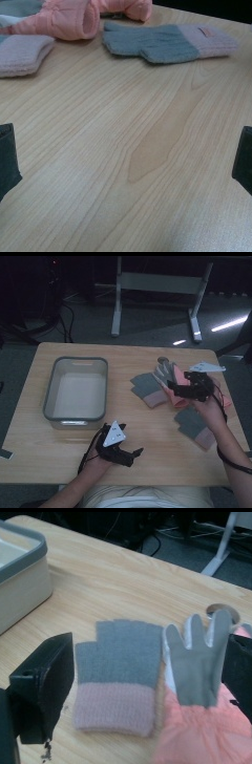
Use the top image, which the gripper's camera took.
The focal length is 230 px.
Q: How far are the pink cuff at (18, 55) and the grey palm at (149, 43) from each other?
A: 14.8 cm
Q: Based on this photo, what's the distance between point (158, 89) and point (144, 129)?
A: 6.0 cm
Q: Let me know the depth of the pink cuff at (18, 55).
A: 21.9 cm
Q: What is the distance between the camera and point (205, 240)?
A: 12.4 cm
Q: Guess how far point (158, 89) is from the lens.
A: 22.6 cm
Q: how far away is the grey palm at (149, 43) from the camera in this shot
A: 27.4 cm
